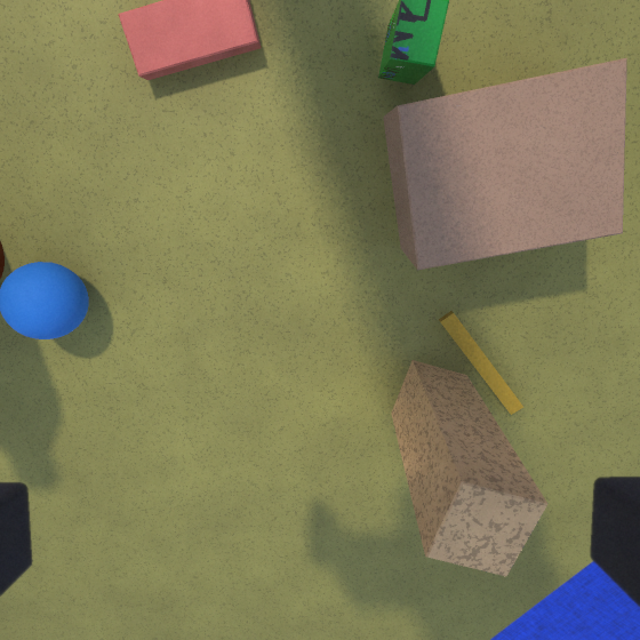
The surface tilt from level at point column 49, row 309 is 36 degrees.
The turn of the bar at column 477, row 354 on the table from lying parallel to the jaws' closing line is 51 degrees.
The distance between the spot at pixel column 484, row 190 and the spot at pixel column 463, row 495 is 14 cm.
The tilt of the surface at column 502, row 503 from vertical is 90 degrees.
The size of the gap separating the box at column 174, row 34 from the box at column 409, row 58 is 7 cm.
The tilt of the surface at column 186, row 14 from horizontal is 0 degrees.
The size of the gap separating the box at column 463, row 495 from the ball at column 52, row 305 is 21 cm.
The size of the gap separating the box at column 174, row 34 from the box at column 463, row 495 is 21 cm.
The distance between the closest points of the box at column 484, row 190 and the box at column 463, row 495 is 8 cm.
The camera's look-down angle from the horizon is 71 degrees.
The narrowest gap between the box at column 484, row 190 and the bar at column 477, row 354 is 5 cm.
